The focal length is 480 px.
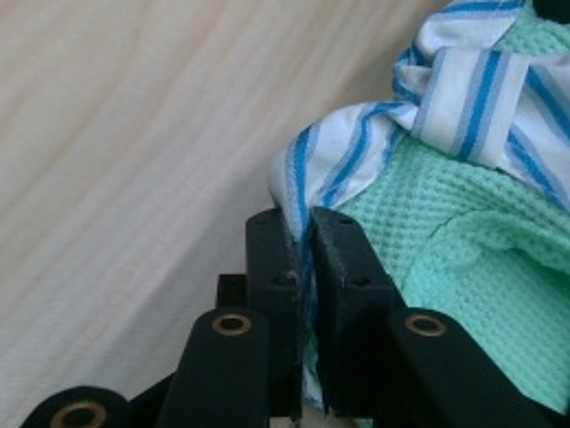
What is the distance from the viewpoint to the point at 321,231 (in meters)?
0.090

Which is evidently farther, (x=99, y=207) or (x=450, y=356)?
(x=99, y=207)

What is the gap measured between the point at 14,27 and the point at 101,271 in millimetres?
88

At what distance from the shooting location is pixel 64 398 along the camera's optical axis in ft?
0.191

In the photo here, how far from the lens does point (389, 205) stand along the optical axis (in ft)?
0.326

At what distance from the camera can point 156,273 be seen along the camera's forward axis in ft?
0.397

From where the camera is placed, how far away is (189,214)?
0.129m

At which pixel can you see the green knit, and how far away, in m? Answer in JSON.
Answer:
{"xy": [540, 286], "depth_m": 0.100}

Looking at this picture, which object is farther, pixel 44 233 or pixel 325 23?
pixel 325 23

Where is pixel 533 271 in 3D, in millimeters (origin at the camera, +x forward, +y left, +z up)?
(101, -51, -12)

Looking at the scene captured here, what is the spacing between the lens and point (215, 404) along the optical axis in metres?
0.055

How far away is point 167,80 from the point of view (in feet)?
0.476

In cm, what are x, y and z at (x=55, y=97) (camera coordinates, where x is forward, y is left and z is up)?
(13.8, 6.8, 3.5)

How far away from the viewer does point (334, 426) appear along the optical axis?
104 millimetres

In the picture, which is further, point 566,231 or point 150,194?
point 150,194

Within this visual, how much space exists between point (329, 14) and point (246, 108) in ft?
0.161

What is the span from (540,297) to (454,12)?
0.063 metres
